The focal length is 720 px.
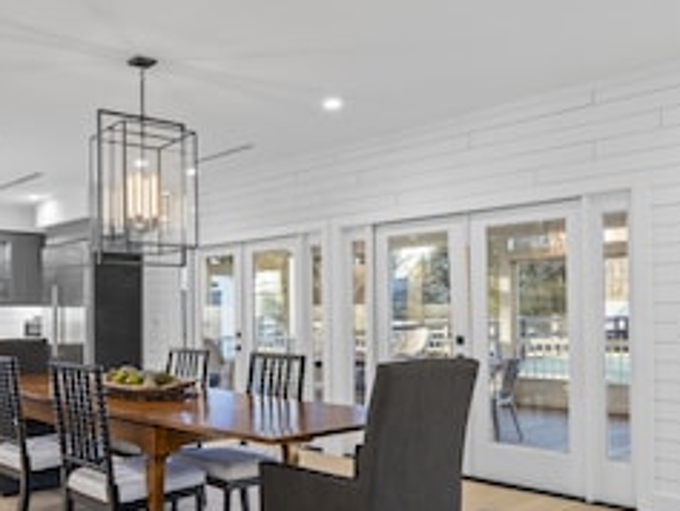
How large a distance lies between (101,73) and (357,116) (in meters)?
1.89

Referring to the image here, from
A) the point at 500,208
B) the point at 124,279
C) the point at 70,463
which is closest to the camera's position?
the point at 70,463

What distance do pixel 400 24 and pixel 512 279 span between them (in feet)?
6.89

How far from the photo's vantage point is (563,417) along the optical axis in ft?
15.7

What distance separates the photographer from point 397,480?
2490mm

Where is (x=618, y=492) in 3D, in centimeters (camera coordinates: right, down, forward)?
(171, 150, 450)

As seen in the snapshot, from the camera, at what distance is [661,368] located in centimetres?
435

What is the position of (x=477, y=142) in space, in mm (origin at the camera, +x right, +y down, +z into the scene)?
(949, -773, 5316)

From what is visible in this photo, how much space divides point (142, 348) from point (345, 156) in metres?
3.54

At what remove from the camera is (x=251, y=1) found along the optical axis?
11.4 feet

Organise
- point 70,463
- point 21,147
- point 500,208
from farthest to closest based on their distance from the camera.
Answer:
1. point 21,147
2. point 500,208
3. point 70,463

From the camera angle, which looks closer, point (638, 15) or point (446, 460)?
point (446, 460)

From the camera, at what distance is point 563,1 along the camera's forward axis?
359 cm

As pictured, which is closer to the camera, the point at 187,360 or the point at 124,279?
the point at 187,360

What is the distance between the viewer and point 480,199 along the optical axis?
206 inches

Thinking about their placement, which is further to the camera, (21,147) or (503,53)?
(21,147)

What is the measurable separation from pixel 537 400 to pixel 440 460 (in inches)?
97.2

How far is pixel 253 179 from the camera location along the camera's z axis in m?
6.98

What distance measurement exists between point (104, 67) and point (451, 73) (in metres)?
2.08

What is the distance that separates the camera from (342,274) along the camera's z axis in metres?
6.11

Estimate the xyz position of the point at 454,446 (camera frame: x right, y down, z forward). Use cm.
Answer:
(43, 75, 273)

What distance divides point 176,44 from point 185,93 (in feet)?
2.77

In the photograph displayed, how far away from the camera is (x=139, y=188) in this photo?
12.6 ft
